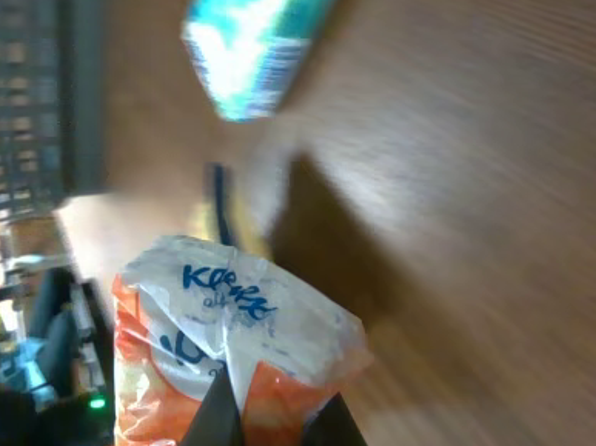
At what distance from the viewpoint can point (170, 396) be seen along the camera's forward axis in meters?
0.125

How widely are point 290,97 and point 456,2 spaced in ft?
0.298

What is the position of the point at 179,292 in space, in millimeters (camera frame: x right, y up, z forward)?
(-26, -15, 109)

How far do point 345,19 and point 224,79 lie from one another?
0.059 meters

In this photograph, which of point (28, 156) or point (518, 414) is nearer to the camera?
point (518, 414)

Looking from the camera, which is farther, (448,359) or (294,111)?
(294,111)

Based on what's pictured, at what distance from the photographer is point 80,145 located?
0.517 metres

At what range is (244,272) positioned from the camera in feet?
0.337

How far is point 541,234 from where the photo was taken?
0.431ft

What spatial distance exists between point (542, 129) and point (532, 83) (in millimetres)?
12

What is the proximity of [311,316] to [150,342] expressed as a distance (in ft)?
0.183

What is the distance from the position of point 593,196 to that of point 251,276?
0.082 m

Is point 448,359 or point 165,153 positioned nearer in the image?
point 448,359

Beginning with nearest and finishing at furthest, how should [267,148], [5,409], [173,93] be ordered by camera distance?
1. [267,148]
2. [173,93]
3. [5,409]

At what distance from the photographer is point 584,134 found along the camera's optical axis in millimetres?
119

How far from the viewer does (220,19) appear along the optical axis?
0.206 m

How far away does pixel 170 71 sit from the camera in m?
0.336

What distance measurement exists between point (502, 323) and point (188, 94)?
0.240m

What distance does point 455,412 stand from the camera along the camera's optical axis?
0.163m

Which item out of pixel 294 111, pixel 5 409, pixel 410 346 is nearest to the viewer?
pixel 410 346

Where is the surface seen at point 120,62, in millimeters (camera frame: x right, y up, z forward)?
(-158, 144, 434)

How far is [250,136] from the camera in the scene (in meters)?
0.253

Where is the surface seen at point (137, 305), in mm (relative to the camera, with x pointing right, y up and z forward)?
(-40, -20, 121)
